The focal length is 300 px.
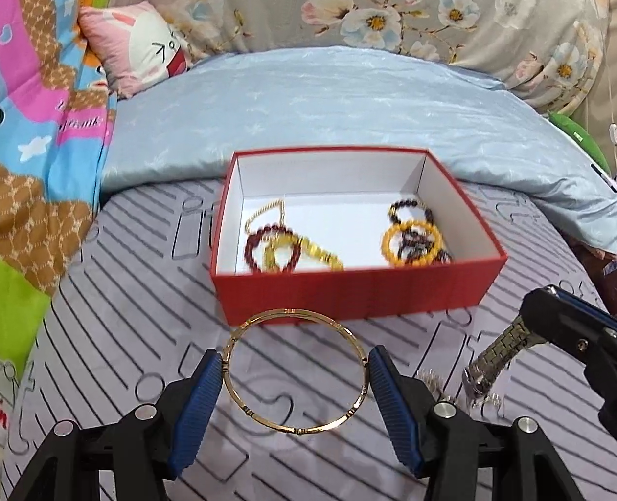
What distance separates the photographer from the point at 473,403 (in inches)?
7.18

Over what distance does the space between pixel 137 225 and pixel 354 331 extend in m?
0.278

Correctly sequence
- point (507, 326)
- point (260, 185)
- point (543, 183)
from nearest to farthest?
point (507, 326) → point (260, 185) → point (543, 183)

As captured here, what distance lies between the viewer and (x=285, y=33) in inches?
34.21

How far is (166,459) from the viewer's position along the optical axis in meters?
0.055

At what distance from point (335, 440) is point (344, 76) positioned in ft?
2.583

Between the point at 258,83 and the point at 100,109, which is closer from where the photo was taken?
the point at 100,109

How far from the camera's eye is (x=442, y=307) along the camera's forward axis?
9.50 inches

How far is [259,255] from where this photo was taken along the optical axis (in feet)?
0.942

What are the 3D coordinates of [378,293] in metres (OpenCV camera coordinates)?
(0.051, 0.031, 0.214)

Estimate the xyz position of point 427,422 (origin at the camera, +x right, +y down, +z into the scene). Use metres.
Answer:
(0.034, 0.047, 0.070)

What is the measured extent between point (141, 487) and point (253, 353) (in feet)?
0.580

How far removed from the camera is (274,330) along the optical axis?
230 mm

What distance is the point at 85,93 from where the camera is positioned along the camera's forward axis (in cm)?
47.6

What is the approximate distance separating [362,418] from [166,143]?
435 mm

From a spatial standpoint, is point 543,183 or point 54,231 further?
point 543,183

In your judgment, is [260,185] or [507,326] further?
[260,185]

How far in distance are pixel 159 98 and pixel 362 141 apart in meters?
0.521

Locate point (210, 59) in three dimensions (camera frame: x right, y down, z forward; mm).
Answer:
(-335, -688, 873)

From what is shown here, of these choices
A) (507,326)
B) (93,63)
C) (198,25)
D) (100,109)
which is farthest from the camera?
(198,25)

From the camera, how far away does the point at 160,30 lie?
0.680 metres

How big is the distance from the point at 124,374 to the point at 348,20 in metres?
1.156

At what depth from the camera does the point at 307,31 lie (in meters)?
0.867
